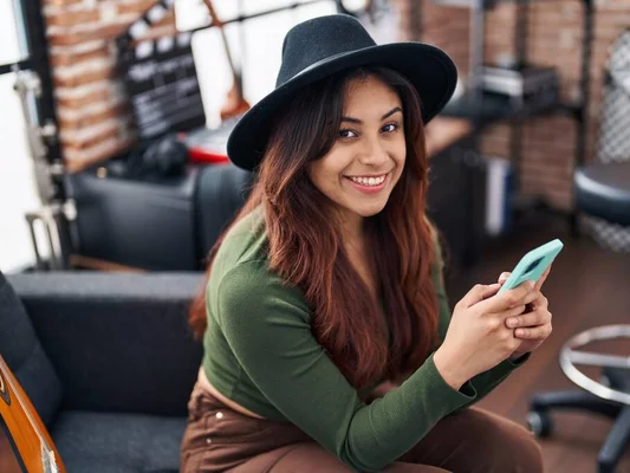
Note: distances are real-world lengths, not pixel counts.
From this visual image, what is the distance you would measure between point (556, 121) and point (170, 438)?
8.57 feet

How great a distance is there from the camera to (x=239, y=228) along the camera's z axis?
1441 millimetres

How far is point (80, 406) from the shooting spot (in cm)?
181

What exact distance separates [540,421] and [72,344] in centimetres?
128

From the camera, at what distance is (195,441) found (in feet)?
4.91

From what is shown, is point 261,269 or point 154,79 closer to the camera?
point 261,269

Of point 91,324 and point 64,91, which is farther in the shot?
point 64,91

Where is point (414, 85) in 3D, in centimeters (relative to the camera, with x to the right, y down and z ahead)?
(18, -27, 150)

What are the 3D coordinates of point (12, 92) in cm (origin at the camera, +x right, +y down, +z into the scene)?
(-82, -39, 231)

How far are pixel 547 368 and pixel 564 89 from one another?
1476 millimetres

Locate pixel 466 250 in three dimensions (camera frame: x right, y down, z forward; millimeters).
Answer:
(586, 53, 3283)

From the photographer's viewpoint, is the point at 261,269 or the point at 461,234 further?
the point at 461,234

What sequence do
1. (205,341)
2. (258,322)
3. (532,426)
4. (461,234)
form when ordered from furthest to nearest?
1. (461,234)
2. (532,426)
3. (205,341)
4. (258,322)

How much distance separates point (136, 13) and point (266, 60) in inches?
28.6

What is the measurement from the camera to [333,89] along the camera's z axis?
1.30 meters

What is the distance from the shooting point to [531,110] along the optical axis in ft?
11.1

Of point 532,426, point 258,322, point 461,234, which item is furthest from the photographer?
point 461,234

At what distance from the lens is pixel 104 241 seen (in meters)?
2.46

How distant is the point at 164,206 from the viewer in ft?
7.55

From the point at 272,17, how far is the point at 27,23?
1.08 m

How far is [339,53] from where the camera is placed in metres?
1.32

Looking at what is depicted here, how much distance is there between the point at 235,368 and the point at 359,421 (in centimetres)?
24

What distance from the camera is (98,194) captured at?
7.88 feet
